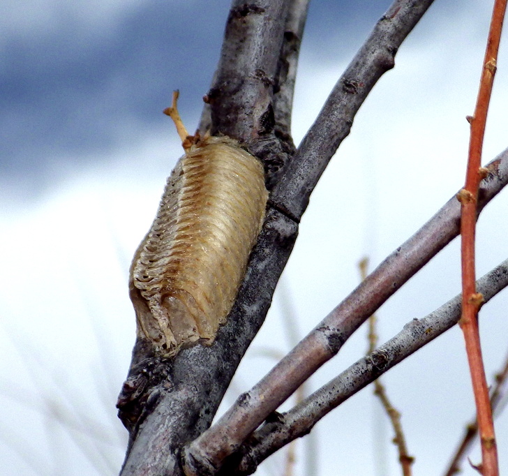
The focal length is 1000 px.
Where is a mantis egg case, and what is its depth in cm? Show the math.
Position in the image: (198, 244)
Edge pixels: (162, 353), (232, 139)
Size in pixels = sqrt((232 - 162)^2 + (353 - 139)^2) = 225 px
Real size ≈ 2.9 cm
Distance from the camera = focal length * real size / size in pixels = 1000 * 2.9 / 225 = 12.9 cm
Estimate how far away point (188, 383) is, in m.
0.119
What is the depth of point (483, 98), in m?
0.091
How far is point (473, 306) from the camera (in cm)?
8.7
